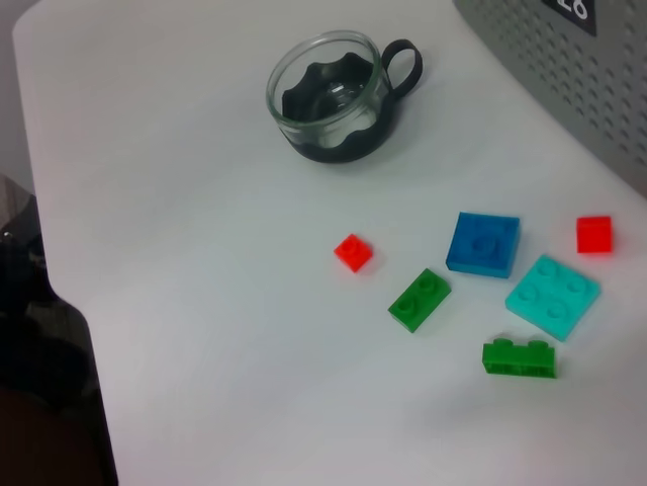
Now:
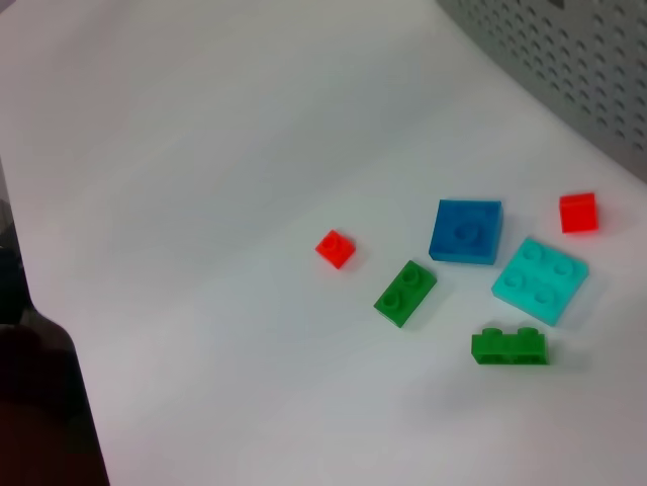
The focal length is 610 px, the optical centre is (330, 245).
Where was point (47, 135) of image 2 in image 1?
[75, 123]
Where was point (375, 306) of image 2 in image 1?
[389, 310]
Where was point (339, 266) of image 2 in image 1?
[356, 270]
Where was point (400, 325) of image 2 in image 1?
[413, 330]
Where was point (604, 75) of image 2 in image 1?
[630, 103]
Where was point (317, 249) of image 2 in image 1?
[336, 251]
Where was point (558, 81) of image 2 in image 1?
[584, 107]
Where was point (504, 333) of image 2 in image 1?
[515, 345]
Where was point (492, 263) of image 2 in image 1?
[507, 277]
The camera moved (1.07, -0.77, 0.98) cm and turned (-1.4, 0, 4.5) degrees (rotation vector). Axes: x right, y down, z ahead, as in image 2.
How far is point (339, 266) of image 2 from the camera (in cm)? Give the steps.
In image 1: (356, 270)
Lens distortion: small
Without the rotation = (356, 270) rotated by (1.4, 0, -4.5) degrees = (357, 253)
Disparity in x = 357 − 339 = 18 px
Pixels from centre = 357 − 330 = 27 px
Depth = (focal length × move right − pixels from centre × move ahead) ÷ disparity = (610 × 1.07 − 27 × 0.98) ÷ 18 = (652.7 − 26.46) ÷ 18 = 626.24 ÷ 18 = 34.8 cm
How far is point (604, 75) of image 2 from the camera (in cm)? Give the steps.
In image 1: (630, 103)
Lens distortion: small
Without the rotation = (630, 103) rotated by (1.4, 0, -4.5) degrees = (619, 64)
Disparity in x = 619 − 604 = 15 px
Pixels from centre = 619 − 330 = 289 px
Depth = (focal length × move right − pixels from centre × move ahead) ÷ disparity = (610 × 1.07 − 289 × 0.98) ÷ 15 = (652.7 − 283.22) ÷ 15 = 369.48 ÷ 15 = 24.6 cm
